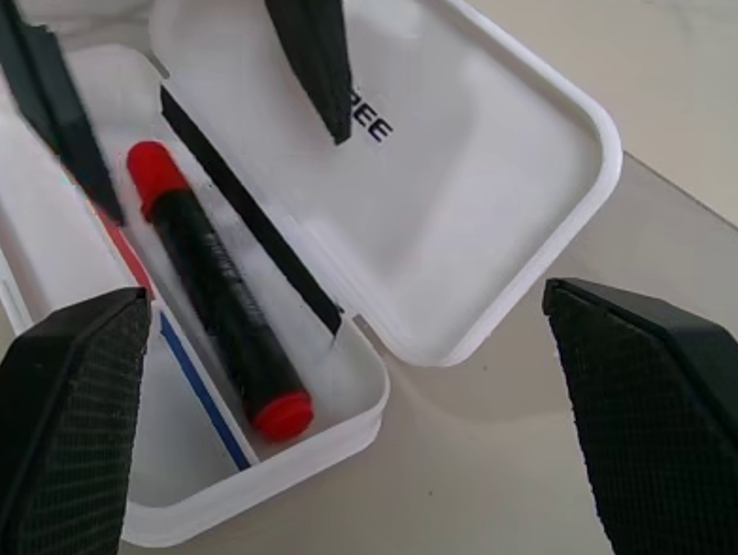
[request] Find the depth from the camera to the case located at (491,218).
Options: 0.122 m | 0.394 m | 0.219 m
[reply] 0.219 m
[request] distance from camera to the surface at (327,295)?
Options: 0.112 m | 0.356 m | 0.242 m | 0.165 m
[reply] 0.242 m
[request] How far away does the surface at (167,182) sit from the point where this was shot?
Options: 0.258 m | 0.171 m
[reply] 0.258 m
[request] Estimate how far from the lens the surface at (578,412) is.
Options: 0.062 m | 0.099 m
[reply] 0.099 m
